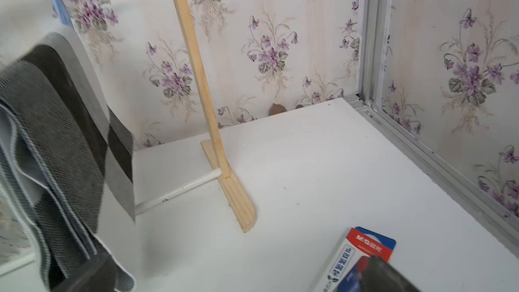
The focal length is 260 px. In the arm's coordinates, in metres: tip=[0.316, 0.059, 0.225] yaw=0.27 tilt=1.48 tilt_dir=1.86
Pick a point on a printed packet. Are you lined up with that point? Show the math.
Printed packet: at (353, 271)
Where the gripper would land, going straight down: below the image
Error right in the image ≈ 0.093 m
Error up in the image ≈ 0.108 m
Image right, in the arm's axes = (cos(yaw), sin(yaw)) = (cos(0.27), sin(0.27)) = (0.964, 0.267)
Image up, in the arm's axes = (-sin(yaw), cos(yaw)) = (-0.267, 0.964)
Move = error right × image right + error up × image up = 0.093 × (0.964, 0.267) + 0.108 × (-0.267, 0.964) = (0.061, 0.129) m
New position = tip + move = (0.316, 0.059) + (0.061, 0.129) = (0.377, 0.188) m
Length of the move = √(0.061² + 0.129²) = 0.143 m
Lined up (within 0.02 m)? 0.143 ≥ 0.02, so no
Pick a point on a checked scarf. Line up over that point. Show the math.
Checked scarf: at (60, 131)
Where the gripper would land, going straight down: below the image
Error right in the image ≈ -0.152 m
Error up in the image ≈ 0.130 m
Image right, in the arm's axes = (cos(yaw), sin(yaw)) = (cos(0.27), sin(0.27)) = (0.964, 0.267)
Image up, in the arm's axes = (-sin(yaw), cos(yaw)) = (-0.267, 0.964)
Move = error right × image right + error up × image up = -0.152 × (0.964, 0.267) + 0.130 × (-0.267, 0.964) = (-0.181, 0.085) m
New position = tip + move = (0.316, 0.059) + (-0.181, 0.085) = (0.135, 0.144) m
Length of the move = √((-0.181)² + 0.085²) = 0.200 m
Lined up to begin with (within 0.02 m)? 0.200 ≥ 0.02, so no
